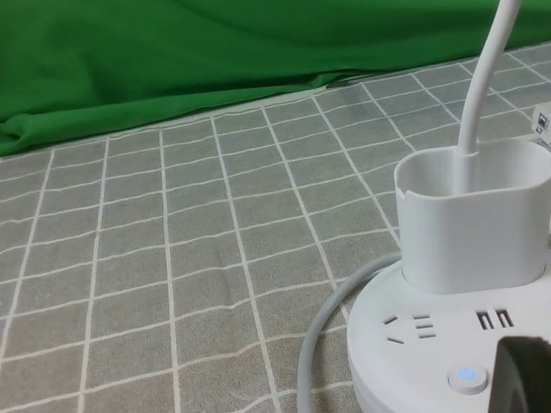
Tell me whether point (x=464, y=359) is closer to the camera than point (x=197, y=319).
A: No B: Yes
B
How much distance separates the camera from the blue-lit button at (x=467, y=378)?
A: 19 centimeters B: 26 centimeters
B
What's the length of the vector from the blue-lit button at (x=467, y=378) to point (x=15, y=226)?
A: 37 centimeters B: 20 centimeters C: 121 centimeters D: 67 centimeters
A
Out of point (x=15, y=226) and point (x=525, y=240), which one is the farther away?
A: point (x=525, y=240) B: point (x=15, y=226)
B
